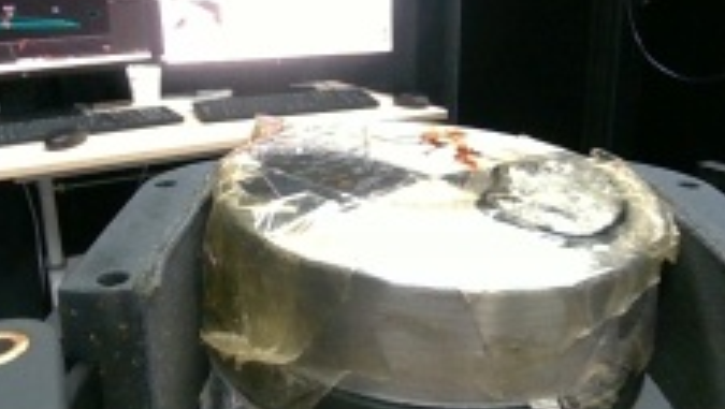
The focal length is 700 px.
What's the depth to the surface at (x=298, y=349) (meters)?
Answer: 0.073m
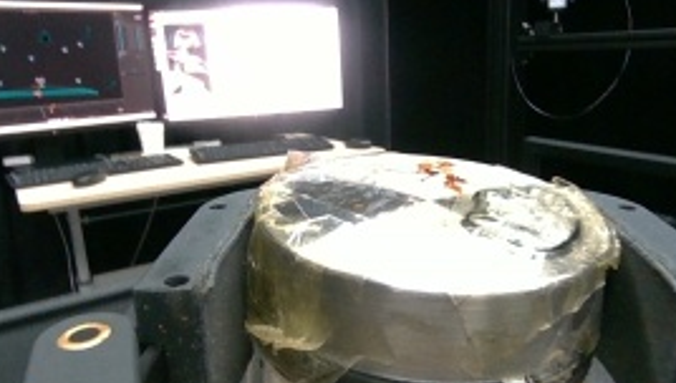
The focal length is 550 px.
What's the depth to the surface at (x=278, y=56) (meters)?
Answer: 2.050m
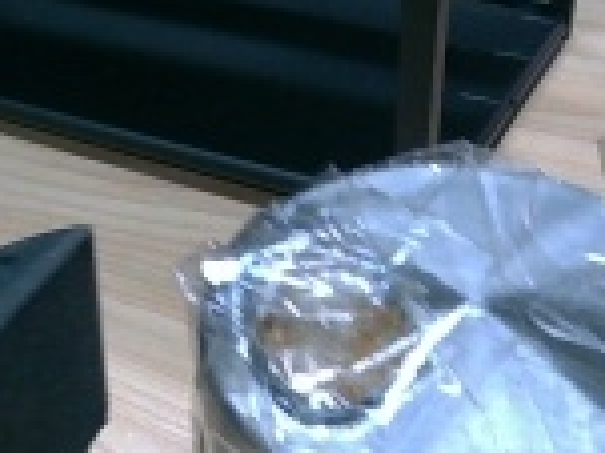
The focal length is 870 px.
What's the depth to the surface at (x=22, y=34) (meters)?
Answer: 0.324m
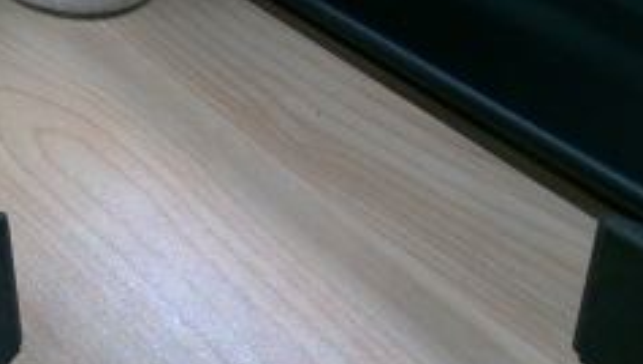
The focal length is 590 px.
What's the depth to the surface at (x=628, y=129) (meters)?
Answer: 0.283m
